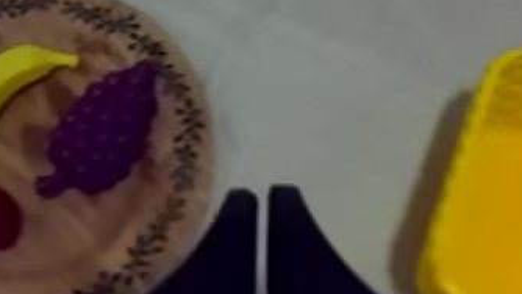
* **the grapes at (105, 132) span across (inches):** 2.6
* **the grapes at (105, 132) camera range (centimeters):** 41.0
